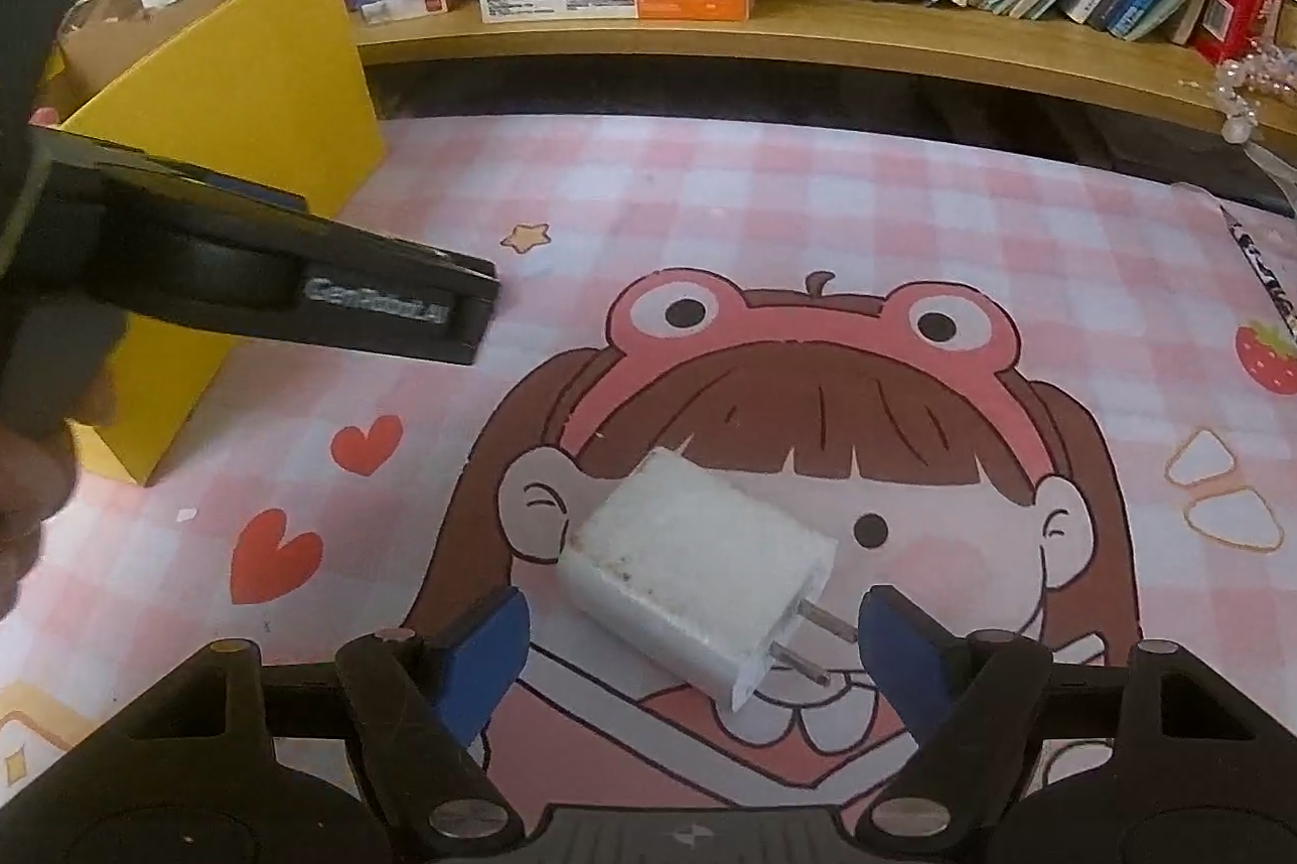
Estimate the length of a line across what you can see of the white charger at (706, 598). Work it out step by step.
Physical span: about 4.4 cm
Opposite edges: (664, 668), (764, 504)
Apparent span = sqrt((764 - 664)^2 + (668 - 504)^2) = 192 px
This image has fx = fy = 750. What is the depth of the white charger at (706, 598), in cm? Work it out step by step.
Depth = focal length * physical span / apparent span = 750 * 4.4 / 192 = 17.2 cm
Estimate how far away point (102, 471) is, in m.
0.21
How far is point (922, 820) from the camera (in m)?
0.05
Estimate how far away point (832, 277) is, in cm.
26.6
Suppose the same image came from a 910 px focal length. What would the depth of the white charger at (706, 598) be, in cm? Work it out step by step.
Depth = focal length * physical span / apparent span = 910 * 4.4 / 192 = 20.9 cm
